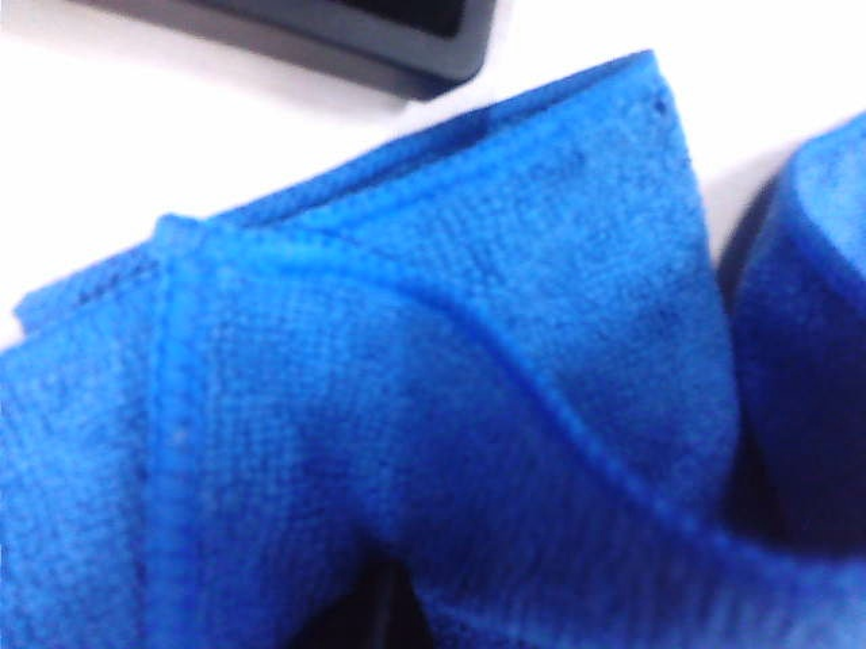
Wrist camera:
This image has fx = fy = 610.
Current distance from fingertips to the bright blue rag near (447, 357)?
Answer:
Around 34 millimetres, I'd say.
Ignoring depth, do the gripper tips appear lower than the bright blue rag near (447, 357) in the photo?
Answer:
Yes.
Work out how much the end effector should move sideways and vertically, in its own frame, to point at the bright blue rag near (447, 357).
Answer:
Shift 9 millimetres to the right and 27 millimetres up.
